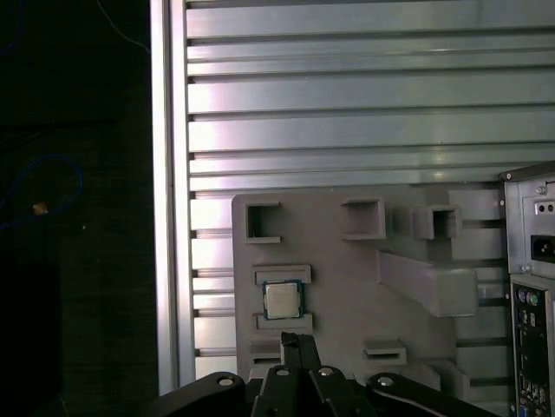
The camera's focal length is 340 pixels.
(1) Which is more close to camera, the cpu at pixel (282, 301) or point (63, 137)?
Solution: Closer: the cpu at pixel (282, 301)
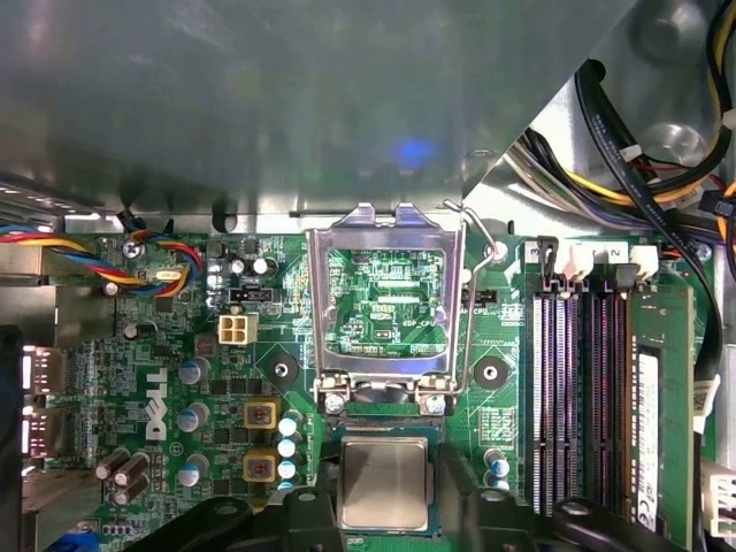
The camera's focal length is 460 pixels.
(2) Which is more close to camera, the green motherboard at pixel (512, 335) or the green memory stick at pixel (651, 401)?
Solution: Closer: the green memory stick
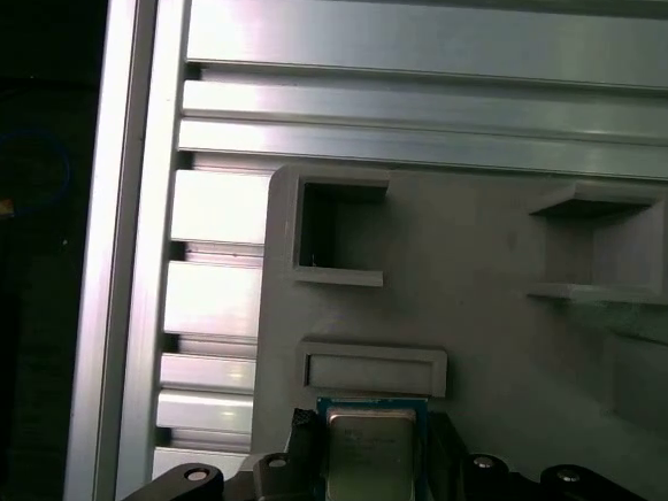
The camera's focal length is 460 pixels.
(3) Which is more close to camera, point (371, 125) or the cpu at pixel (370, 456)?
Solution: Closer: the cpu at pixel (370, 456)
